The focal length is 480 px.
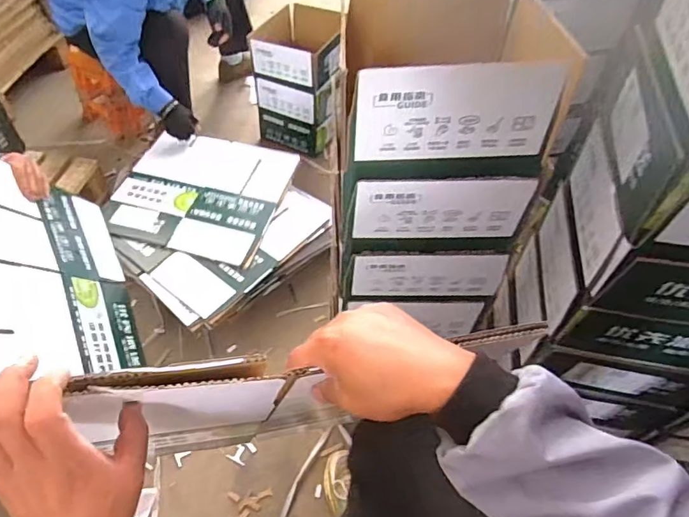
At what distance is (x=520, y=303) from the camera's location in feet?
3.255

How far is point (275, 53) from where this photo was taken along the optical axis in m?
1.665

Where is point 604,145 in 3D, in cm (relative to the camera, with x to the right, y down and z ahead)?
(35.7, -15.3, 73.5)

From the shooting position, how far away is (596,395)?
0.903 meters

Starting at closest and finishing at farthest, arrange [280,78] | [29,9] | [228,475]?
[228,475], [280,78], [29,9]

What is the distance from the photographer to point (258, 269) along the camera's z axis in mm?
1339

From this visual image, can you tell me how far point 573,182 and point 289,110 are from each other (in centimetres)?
118.9

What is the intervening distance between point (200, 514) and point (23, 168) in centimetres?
85.6

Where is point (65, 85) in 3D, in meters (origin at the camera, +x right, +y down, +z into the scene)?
(-1.336, -0.822, 2.237)

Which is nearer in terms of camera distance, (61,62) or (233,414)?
(233,414)

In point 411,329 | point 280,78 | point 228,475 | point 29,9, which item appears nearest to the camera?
point 411,329

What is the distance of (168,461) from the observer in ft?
3.561

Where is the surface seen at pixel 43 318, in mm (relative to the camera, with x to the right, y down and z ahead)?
(-585, 117, 869)

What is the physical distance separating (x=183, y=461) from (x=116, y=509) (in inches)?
33.83

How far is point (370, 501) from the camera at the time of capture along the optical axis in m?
0.637

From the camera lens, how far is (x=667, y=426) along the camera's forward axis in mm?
982

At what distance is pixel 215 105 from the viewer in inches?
84.41

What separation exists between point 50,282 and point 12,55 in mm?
1612

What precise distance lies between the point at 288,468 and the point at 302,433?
0.306 feet

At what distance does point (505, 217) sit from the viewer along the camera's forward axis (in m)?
0.697

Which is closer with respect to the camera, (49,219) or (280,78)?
(49,219)

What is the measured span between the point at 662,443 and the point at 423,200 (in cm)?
78.0

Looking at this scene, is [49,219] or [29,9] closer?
[49,219]
